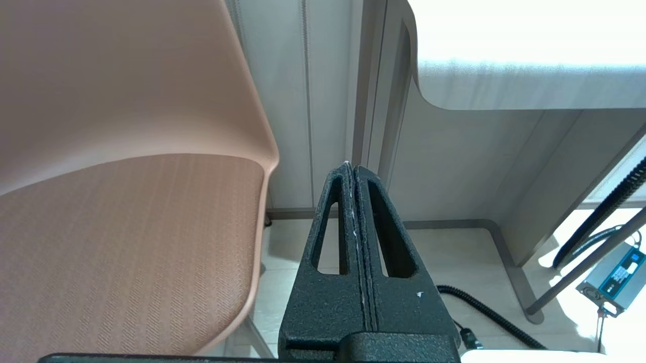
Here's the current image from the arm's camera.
**Question:** I'm trying to tell which is farther from the camera, the spot at (226,53) or the spot at (514,298). Reply in plain English.
**Answer:** It's the spot at (514,298).

**Question:** Distance of the spot at (270,305) from the lens? Reply in plain English.
**Answer:** About 888 mm from the camera.

**Question:** Can you tell how far the spot at (142,79) is from the camera? Reply in plain English.
**Answer:** Depth: 505 mm.

